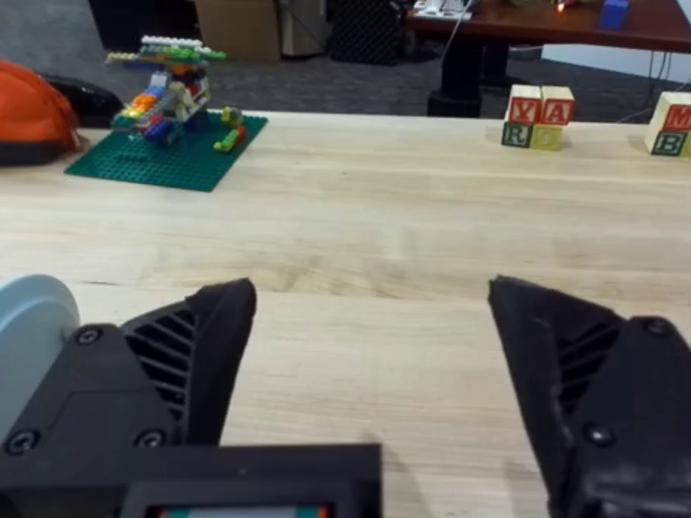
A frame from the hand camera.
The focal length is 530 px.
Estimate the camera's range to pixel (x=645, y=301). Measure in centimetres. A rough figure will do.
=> about 39 centimetres
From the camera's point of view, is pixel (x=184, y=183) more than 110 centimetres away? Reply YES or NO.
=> NO
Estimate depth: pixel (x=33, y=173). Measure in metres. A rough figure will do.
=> about 0.55 metres
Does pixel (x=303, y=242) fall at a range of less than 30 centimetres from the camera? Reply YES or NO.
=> NO
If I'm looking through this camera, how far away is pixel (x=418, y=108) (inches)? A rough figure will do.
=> about 100 inches
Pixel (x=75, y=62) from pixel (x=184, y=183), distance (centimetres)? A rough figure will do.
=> about 309 centimetres
